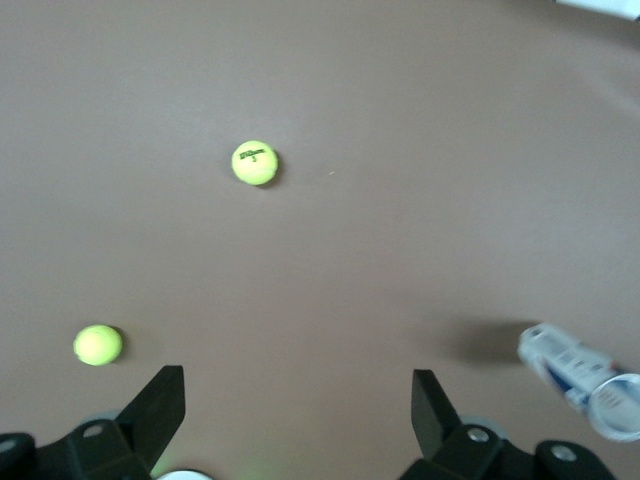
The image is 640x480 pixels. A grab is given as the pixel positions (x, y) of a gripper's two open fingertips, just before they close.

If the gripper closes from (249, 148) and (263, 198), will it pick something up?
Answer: No

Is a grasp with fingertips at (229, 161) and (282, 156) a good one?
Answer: Yes

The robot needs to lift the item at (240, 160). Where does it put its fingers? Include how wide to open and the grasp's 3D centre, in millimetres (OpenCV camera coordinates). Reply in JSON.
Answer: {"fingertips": [[245, 188], [267, 138]], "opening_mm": 86, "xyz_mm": [-107, -129, 622]}

